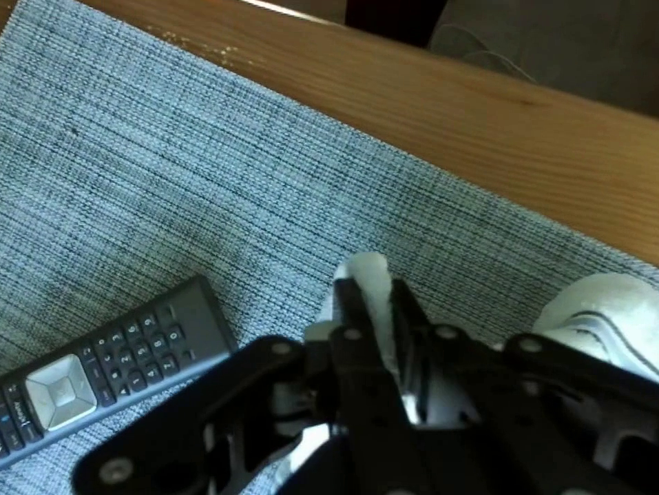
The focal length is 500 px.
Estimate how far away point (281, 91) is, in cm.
31.0
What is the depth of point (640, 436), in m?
0.099
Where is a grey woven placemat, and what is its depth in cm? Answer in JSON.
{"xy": [144, 172], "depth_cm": 31.5}
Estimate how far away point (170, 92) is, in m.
0.316
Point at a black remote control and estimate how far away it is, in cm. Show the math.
Pixel: (165, 342)
Edges: (52, 351), (87, 424)
Size in the image = √((87 - 52)² + (424 - 351)²) = 81 px
Actual size ≈ 4.6 cm
Depth = focal length · actual size / size in the image = 500 · 4.6 / 81 = 28.4 cm
